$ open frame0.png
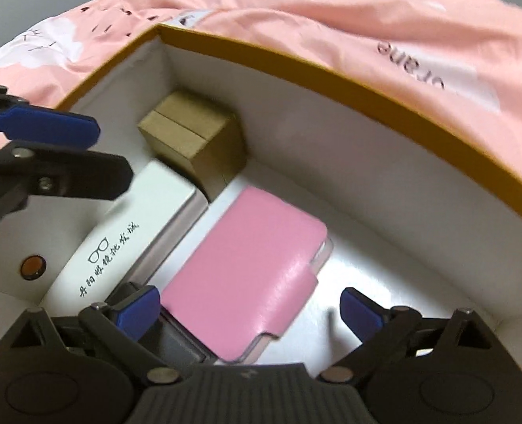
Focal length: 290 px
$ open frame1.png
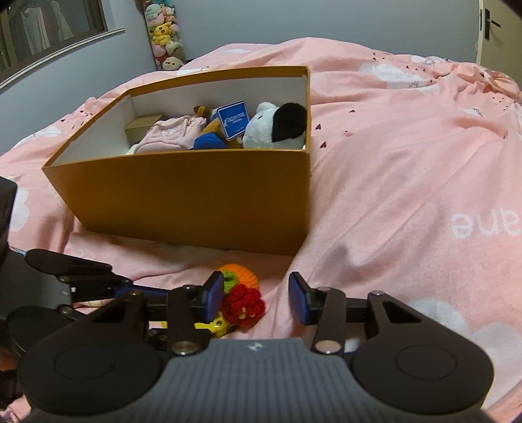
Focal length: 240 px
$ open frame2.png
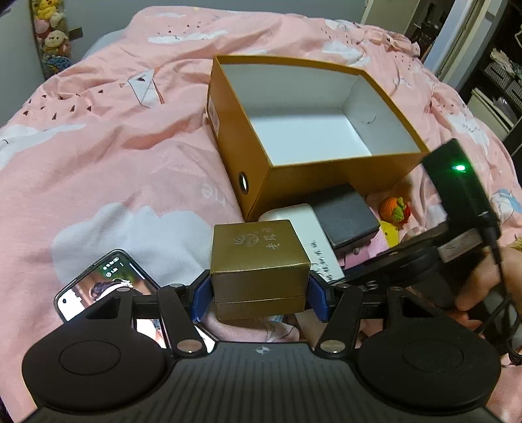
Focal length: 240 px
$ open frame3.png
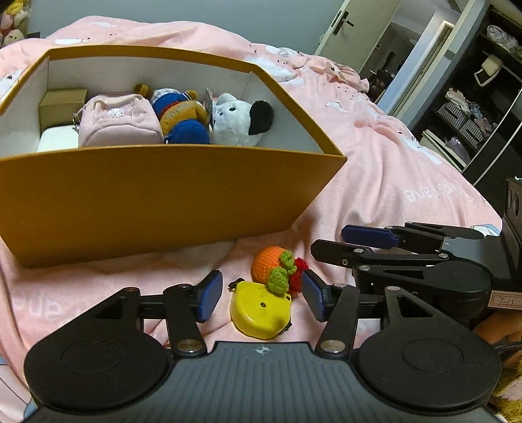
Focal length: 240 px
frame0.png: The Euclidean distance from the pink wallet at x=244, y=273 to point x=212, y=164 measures 0.074 metres.
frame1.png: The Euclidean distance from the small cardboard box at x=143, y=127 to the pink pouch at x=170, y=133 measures 0.066 metres.
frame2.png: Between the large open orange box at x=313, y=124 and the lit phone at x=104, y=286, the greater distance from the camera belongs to the large open orange box.
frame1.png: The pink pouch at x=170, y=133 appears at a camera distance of 0.308 metres.
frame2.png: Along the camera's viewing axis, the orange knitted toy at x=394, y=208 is 0.340 metres out.
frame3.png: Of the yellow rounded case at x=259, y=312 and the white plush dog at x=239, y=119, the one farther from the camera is the white plush dog.
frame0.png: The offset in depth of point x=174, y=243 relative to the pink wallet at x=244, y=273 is 0.027 metres.
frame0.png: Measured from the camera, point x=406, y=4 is 0.235 metres away.
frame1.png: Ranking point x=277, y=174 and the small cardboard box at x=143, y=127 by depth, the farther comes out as the small cardboard box at x=143, y=127.
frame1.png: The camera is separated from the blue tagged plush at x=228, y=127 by 0.256 metres.
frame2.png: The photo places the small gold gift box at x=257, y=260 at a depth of 0.136 metres.
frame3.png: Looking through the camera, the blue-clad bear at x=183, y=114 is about 0.234 metres away.
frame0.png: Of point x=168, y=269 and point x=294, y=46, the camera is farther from point x=294, y=46.
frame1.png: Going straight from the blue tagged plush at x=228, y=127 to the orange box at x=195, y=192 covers 0.111 metres.
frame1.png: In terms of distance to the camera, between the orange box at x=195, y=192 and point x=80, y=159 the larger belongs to point x=80, y=159.
